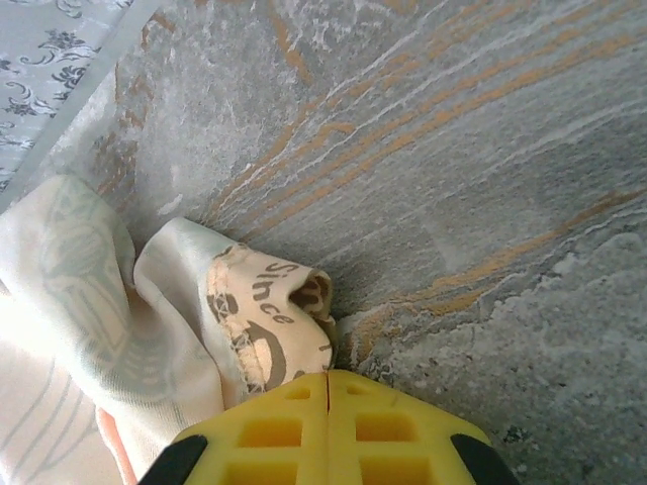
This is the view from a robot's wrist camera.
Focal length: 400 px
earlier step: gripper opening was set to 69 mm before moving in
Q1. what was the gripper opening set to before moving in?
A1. 69 mm

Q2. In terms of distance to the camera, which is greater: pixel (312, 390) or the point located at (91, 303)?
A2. The point located at (91, 303).

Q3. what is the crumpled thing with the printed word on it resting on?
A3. it's lying on a grey stone-patterned surface with tan streaks.

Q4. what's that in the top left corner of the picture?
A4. it's a pale surface with a dark floral pattern.

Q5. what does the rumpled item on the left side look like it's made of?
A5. soft printed fabric

